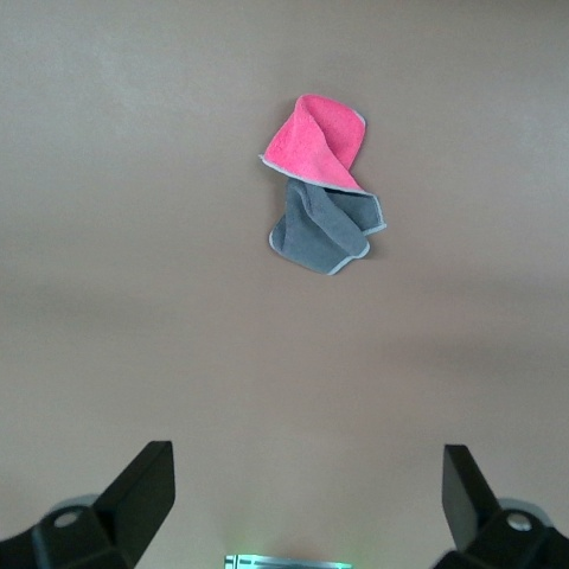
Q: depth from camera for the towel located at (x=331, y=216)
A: 52.0 centimeters
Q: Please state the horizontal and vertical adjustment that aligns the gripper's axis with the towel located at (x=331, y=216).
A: 0.1 centimeters to the right, 9.7 centimeters up
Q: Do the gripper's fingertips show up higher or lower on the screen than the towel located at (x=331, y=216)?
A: lower
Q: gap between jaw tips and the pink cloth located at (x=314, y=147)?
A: 38.8 centimeters
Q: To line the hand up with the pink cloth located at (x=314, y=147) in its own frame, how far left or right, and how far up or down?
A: 1.6 centimeters to the left, 16.9 centimeters up
